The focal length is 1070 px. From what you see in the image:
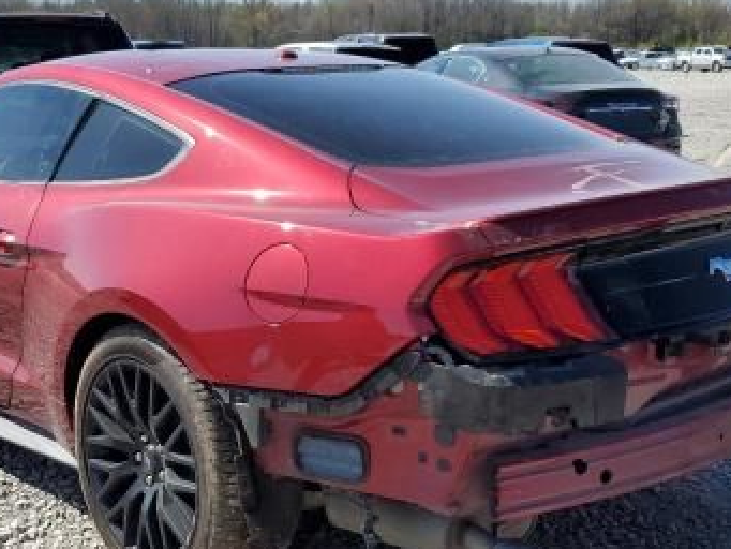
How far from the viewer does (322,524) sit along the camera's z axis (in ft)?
12.0

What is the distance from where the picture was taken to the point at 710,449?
109 inches

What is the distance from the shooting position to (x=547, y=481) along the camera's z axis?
249cm

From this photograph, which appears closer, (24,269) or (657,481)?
(657,481)

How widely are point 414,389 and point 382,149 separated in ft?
2.91

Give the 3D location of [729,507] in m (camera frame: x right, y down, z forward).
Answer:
(1.26, 0.81, 3.85)

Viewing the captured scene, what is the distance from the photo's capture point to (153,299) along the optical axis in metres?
2.89

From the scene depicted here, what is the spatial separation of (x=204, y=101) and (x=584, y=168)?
1.14 meters

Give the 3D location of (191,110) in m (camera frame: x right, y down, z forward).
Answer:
(-0.53, -0.50, 3.23)

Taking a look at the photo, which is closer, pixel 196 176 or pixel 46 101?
pixel 196 176

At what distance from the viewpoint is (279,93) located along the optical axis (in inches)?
135

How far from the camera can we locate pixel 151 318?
114 inches

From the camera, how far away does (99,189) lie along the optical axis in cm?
331

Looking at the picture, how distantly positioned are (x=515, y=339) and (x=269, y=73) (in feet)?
5.26

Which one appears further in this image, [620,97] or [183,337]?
[620,97]

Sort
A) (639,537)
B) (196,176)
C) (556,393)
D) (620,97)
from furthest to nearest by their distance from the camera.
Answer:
(620,97) → (639,537) → (196,176) → (556,393)

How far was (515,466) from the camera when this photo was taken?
246cm

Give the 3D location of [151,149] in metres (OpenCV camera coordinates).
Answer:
(-0.66, -0.39, 3.26)

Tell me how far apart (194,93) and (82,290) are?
2.35 ft

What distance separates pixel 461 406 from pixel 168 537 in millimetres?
1122

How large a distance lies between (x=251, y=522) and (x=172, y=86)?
4.64 ft

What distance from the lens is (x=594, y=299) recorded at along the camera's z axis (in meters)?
2.58

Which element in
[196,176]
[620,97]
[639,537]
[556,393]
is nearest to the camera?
[556,393]
